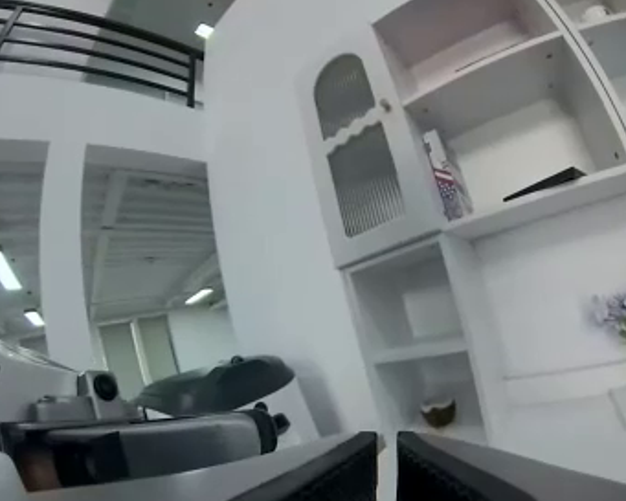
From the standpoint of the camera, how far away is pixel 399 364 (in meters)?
0.741

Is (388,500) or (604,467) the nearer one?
(604,467)

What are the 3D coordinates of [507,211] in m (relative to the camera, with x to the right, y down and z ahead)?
(0.385, -0.092, 0.472)

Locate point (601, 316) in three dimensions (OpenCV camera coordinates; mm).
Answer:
(618, 128, 382)

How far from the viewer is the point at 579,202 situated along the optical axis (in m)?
0.461

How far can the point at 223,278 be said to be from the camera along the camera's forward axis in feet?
5.706

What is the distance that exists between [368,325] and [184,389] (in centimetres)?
60.3

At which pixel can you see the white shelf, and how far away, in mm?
[619,178], 317 mm

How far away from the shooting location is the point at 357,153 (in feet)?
2.306

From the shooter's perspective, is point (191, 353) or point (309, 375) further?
point (191, 353)

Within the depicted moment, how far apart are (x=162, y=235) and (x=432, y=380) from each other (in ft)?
10.525

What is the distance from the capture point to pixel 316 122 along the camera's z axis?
2.628 feet

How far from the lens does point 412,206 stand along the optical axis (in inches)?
22.86

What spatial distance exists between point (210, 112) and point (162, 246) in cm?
204.8

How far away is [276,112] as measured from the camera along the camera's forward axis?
1387mm

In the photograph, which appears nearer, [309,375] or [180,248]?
[309,375]

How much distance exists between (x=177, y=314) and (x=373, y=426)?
6319 mm

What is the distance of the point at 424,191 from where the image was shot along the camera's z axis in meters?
0.561
